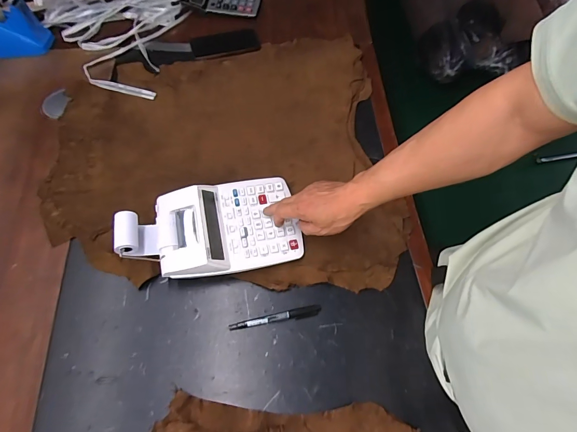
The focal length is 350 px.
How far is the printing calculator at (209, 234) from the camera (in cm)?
56.3
